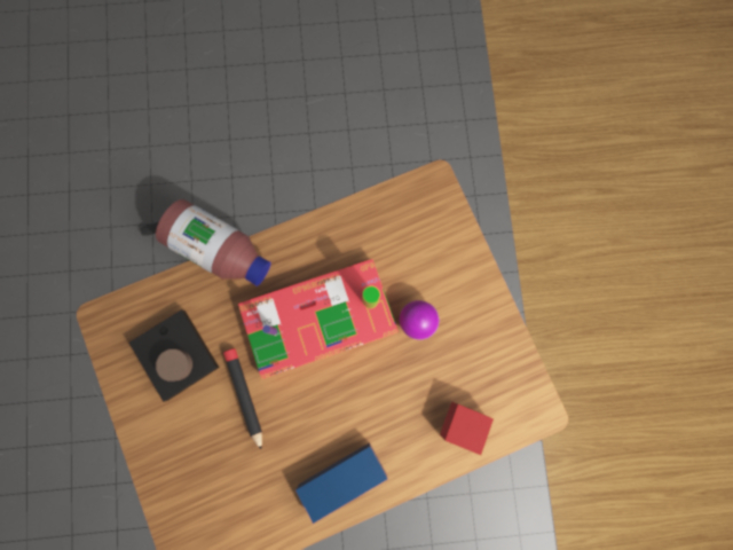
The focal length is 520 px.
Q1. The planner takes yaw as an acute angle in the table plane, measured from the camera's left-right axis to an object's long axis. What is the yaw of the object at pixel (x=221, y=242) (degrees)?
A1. Approximately 30 deg

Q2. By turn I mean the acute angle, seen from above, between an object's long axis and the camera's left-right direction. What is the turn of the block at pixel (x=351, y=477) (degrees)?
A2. Approximately 29 deg

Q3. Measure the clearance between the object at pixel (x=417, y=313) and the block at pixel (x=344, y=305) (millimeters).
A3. Approximately 5 mm

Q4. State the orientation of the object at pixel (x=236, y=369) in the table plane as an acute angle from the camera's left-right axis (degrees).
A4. Approximately 70 deg

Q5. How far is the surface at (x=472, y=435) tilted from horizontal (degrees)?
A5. Approximately 0 deg

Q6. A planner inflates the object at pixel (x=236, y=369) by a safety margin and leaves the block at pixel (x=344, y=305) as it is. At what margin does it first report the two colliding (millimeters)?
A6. Approximately 19 mm

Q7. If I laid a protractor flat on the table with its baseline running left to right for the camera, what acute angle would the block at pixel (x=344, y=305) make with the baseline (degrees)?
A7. Approximately 19 deg

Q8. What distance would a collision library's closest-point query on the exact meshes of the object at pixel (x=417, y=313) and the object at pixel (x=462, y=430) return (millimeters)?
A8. Approximately 74 mm

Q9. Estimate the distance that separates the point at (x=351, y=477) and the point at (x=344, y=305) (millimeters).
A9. Approximately 177 mm

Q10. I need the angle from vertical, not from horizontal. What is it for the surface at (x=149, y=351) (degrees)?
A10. Approximately 90 deg

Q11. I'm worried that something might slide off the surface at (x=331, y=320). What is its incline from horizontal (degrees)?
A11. Approximately 0 deg

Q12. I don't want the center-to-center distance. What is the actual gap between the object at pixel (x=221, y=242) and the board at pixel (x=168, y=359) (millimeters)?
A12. Approximately 52 mm

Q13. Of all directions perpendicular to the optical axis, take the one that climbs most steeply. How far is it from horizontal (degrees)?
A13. Approximately 9 deg

